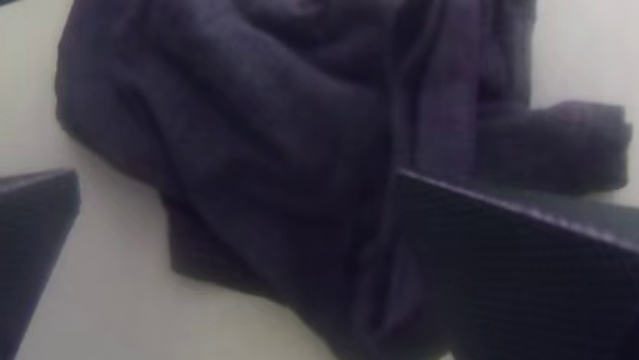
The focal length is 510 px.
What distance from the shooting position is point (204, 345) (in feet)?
1.03

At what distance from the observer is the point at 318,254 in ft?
0.86

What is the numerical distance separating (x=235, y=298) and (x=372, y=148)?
0.13 m

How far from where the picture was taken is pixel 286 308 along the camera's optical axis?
11.37 inches

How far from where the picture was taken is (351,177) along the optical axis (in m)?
0.24

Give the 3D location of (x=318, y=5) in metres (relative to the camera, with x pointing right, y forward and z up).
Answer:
(0.001, 0.230, 0.082)

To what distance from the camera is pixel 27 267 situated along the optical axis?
0.265 feet

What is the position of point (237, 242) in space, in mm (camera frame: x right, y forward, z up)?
(-44, 278, -35)

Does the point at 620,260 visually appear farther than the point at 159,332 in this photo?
No

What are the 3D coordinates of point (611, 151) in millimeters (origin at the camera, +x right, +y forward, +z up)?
(117, 180, 4)

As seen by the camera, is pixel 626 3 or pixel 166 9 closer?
pixel 626 3

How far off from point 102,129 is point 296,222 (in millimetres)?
157

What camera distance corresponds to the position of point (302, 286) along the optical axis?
269mm

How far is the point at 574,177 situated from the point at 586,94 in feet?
0.17

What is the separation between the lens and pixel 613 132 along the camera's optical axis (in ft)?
0.58

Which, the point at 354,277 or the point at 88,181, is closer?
the point at 354,277

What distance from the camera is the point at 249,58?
0.25 metres

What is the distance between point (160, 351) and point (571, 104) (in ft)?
0.96

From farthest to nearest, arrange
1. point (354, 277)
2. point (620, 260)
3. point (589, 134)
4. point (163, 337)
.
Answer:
point (163, 337)
point (354, 277)
point (589, 134)
point (620, 260)

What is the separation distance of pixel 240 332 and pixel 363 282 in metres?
0.10

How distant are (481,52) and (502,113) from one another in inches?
1.05

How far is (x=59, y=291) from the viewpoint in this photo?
377 millimetres

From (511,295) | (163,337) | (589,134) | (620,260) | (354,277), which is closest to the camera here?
(620,260)
